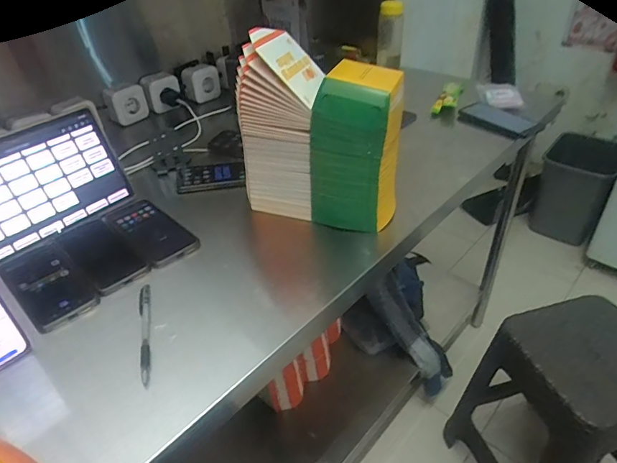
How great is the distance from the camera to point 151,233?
68.4cm

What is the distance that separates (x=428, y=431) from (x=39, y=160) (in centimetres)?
116.9

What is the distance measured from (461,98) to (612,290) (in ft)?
3.685

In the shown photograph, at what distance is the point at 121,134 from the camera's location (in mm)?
1036

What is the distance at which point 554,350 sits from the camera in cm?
88.4

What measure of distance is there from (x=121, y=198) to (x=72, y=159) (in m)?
0.094

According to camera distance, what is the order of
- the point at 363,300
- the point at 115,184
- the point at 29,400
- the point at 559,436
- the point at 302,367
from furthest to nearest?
1. the point at 363,300
2. the point at 302,367
3. the point at 559,436
4. the point at 115,184
5. the point at 29,400

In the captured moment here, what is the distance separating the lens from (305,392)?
1204mm

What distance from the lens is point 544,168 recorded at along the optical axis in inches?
66.20

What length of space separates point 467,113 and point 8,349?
2.995ft

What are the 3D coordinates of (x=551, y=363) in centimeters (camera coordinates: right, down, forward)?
(46.9, 25.4, 85.7)

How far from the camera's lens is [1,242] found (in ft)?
2.120

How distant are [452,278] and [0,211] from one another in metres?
1.335

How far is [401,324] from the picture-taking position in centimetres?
127.0

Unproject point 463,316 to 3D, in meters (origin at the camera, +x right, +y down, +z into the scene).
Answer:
(0.528, 0.289, 1.513)

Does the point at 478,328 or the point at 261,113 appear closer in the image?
the point at 261,113

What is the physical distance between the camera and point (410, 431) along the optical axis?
1.263 metres

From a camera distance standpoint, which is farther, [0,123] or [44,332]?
[0,123]

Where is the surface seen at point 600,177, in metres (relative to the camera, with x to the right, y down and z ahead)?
(1.099, -0.201, 1.676)

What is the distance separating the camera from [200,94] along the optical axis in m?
1.097

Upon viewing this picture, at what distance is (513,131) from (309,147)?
0.487m

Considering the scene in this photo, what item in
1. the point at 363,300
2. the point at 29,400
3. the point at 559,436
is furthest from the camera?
the point at 363,300

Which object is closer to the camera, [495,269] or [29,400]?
[29,400]
